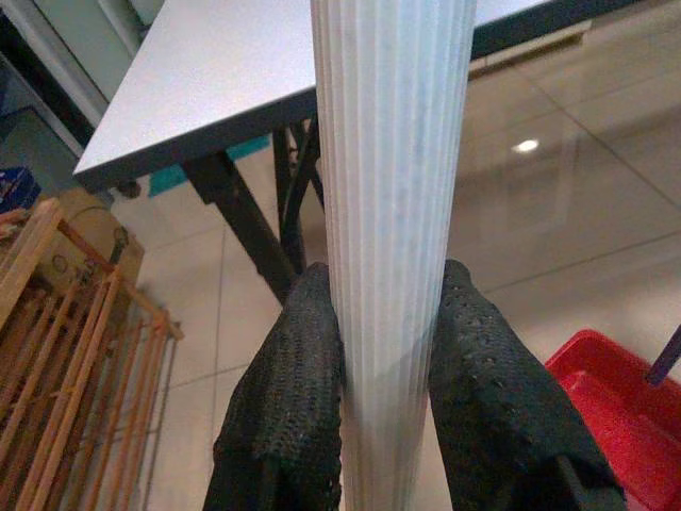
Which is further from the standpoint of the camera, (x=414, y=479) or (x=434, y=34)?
(x=414, y=479)

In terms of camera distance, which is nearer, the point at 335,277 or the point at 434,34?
the point at 434,34

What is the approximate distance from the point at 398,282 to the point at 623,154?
47.90 inches

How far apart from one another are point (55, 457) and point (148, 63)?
2.095ft

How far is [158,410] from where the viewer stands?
1.00 m

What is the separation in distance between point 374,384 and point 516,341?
2.8 cm

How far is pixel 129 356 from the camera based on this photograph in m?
1.08

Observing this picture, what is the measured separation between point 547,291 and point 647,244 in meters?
0.23

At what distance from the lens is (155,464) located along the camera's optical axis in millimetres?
911

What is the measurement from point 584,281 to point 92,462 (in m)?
1.14

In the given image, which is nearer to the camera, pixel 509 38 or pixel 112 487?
pixel 509 38

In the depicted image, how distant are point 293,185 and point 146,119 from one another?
0.23 meters

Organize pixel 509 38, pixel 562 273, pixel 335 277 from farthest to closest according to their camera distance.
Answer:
pixel 562 273
pixel 509 38
pixel 335 277

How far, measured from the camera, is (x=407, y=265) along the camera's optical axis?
6.6cm

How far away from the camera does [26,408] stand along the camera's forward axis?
0.79 meters

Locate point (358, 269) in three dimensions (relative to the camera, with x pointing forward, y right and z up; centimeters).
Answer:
(6.9, 0.3, -0.3)

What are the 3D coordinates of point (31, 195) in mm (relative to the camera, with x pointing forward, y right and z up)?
(1068, -775, 146)

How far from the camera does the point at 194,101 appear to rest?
0.934 ft

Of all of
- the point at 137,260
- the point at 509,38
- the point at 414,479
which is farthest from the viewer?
the point at 137,260

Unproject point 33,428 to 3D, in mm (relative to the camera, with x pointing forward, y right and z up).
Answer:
(749, -540, -309)

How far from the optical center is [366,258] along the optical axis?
0.07m

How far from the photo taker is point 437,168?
62 mm

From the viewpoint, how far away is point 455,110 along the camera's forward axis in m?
0.06
